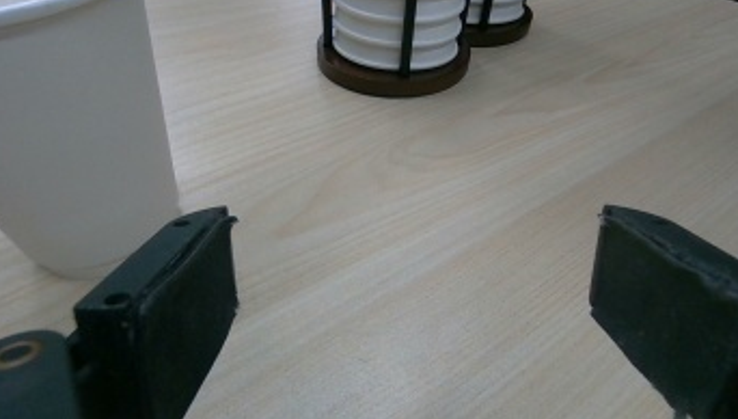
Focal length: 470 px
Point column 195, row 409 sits 5.9in from the camera.
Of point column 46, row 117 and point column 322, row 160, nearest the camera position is point column 46, row 117.
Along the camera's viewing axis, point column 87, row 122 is 5.5in out.
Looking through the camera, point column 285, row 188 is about 8.9in away.
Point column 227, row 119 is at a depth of 10.6in.
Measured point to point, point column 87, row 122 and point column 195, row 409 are 3.7in apart.
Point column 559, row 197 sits 8.9in from the camera.
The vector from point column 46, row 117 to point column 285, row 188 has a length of 4.3in.
